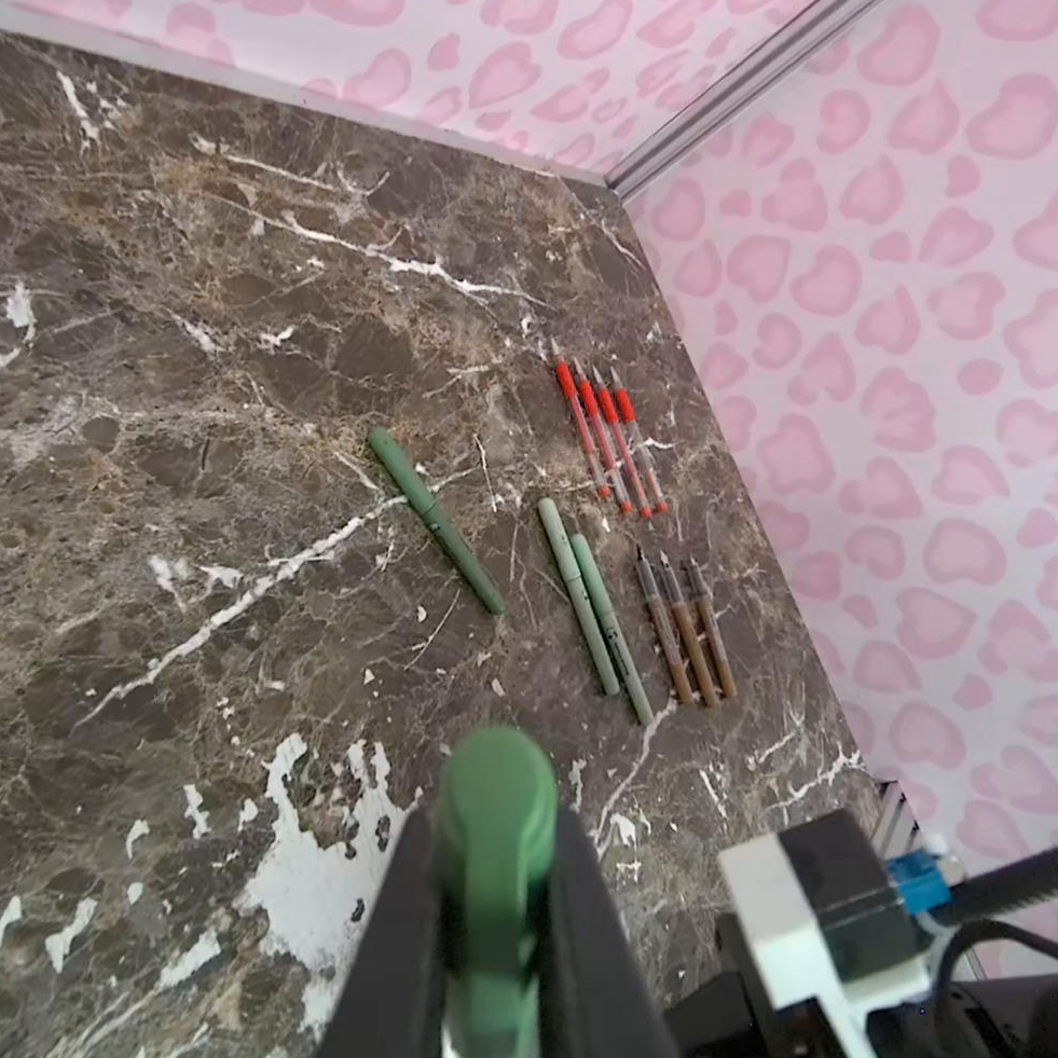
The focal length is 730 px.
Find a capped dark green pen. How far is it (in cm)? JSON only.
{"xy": [436, 519], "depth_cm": 45.6}
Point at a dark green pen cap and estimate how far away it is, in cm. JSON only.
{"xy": [495, 783], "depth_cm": 7.6}
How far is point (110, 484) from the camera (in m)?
0.334
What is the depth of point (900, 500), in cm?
78.0
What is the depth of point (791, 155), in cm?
80.5
